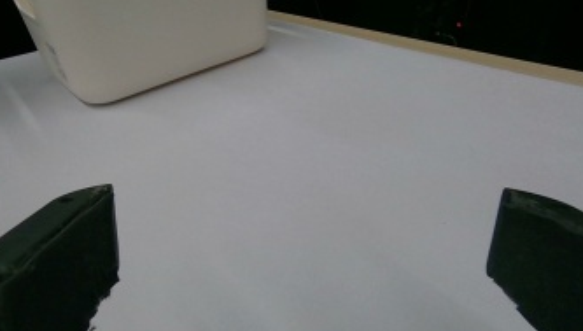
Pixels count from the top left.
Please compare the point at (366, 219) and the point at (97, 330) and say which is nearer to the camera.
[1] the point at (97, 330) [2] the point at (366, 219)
1
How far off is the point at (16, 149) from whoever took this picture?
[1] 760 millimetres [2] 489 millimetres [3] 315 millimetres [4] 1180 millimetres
3
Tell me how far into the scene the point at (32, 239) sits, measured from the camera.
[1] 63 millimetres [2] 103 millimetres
1
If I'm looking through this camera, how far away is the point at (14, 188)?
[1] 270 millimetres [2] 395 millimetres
1
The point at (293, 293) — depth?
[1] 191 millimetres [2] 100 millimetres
1
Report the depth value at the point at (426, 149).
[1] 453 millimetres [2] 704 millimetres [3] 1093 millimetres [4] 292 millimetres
4
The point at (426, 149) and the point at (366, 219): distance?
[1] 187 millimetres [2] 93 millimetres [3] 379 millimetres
2
